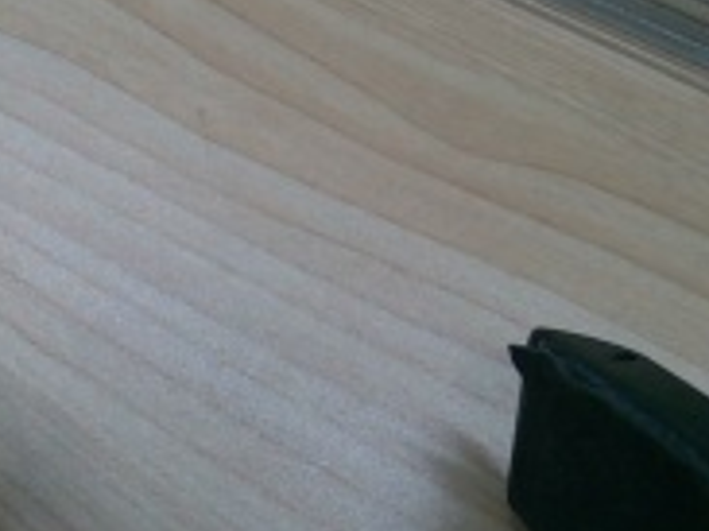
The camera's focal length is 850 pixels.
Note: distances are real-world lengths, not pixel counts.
How far apart, point to point, are the spot at pixel 648,29 and the spot at pixel 300,94? 2.5 inches.
Compute the norm of the vector from the spot at pixel 478,52 to the spot at pixel 416,284. 2.0 inches.
At what distance from the camera does the spot at pixel 381,87 appear? 5.8 inches.
need distance the spot at pixel 571,129 to the spot at pixel 36,218 3.4 inches.
Which is nearer to us in this shot, the spot at pixel 416,284 or the spot at pixel 571,129? The spot at pixel 416,284.
Judge whether the spot at pixel 648,29 lies more than 10 inches away from the camera. No.
